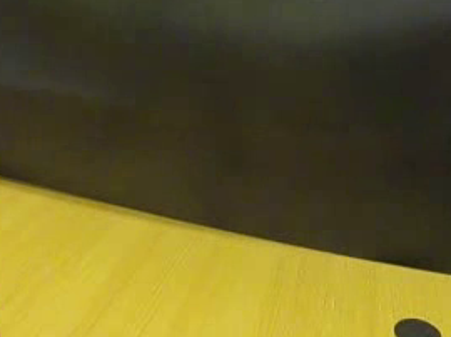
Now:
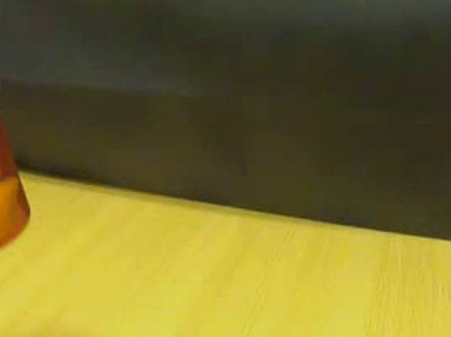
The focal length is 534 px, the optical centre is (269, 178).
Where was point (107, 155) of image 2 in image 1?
[20, 155]
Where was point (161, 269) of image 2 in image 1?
[61, 269]
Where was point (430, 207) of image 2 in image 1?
[326, 222]
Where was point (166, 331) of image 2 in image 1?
[60, 328]
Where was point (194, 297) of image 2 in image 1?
[90, 298]
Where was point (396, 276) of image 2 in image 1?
[288, 287]
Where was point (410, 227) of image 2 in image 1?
[306, 241]
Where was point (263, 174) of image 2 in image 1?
[166, 181]
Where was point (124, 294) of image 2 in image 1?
[24, 291]
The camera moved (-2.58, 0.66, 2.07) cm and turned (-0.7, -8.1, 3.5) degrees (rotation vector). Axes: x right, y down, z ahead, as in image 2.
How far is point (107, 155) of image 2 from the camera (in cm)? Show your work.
Same point in image 1: (20, 155)
Lens distortion: too large to triangulate
Estimated depth ≈ 65.8 cm
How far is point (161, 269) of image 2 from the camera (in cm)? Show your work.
Same point in image 1: (61, 269)
Lens distortion: too large to triangulate
Estimated depth ≈ 54.0 cm
